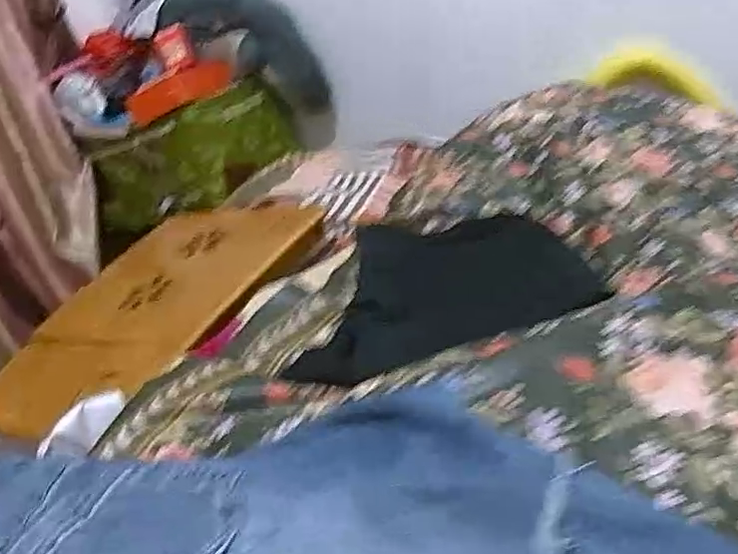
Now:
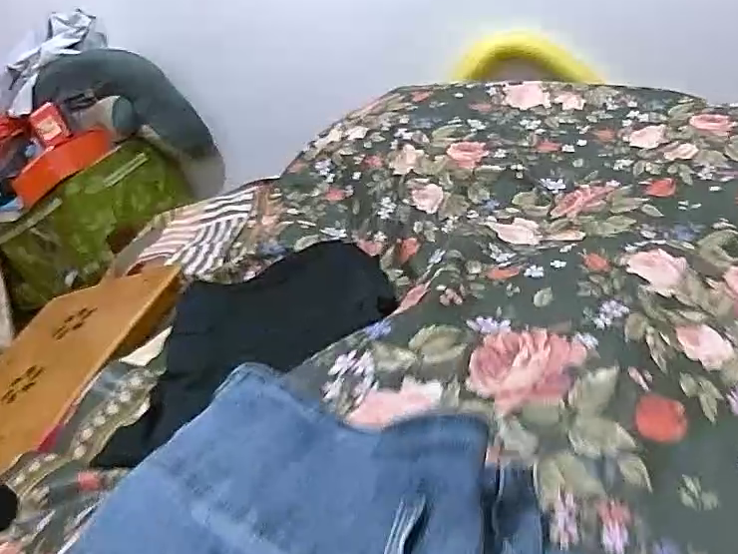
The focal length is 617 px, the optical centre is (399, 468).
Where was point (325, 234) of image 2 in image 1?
[506, 205]
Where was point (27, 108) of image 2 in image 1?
[149, 29]
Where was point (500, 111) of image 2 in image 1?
[678, 128]
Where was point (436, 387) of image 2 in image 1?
[701, 364]
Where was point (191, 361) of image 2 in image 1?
[381, 295]
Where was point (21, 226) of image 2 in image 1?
[125, 144]
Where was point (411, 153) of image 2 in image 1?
[601, 147]
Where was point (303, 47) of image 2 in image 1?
[442, 23]
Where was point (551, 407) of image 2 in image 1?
out of view
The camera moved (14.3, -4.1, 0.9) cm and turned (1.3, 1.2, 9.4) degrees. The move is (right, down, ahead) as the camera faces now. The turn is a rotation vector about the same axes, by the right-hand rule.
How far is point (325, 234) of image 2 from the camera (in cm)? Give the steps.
Match in image 1: (506, 205)
Lens distortion: too large to triangulate
Estimated depth ≈ 65.7 cm
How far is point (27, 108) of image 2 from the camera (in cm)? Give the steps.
Match in image 1: (149, 29)
Lens distortion: too large to triangulate
Estimated depth ≈ 128.8 cm
